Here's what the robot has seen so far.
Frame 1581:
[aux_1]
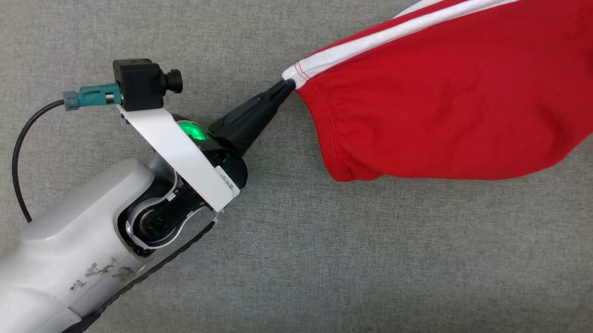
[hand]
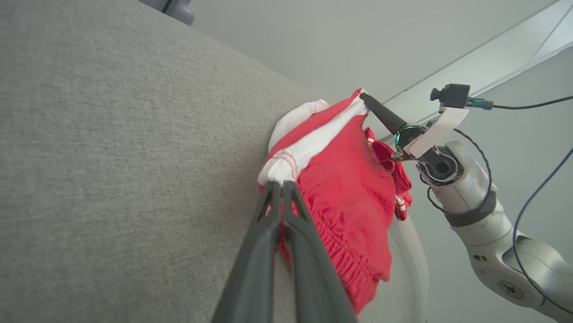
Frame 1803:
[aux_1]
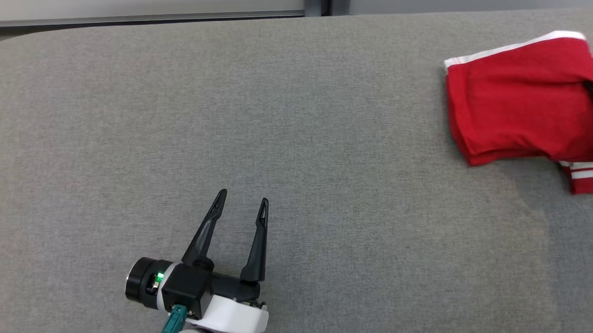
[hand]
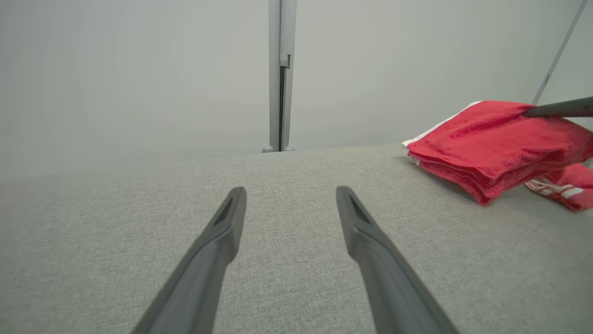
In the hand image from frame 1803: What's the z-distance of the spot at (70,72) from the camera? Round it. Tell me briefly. Approximately 0.51 metres.
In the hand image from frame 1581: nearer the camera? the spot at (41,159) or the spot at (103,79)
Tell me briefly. the spot at (41,159)
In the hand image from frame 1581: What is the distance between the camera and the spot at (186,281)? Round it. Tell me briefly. Estimated at 0.12 metres.
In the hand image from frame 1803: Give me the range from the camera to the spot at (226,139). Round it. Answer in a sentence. It's roughly 0.71 metres from the lens.
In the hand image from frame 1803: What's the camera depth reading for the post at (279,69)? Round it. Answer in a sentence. The camera is 0.64 metres from the post at (279,69).
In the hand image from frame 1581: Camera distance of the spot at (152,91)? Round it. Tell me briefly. 0.16 metres from the camera.
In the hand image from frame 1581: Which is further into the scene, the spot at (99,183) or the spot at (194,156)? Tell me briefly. The spot at (194,156).
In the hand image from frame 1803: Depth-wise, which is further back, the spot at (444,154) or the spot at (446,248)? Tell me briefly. The spot at (444,154).
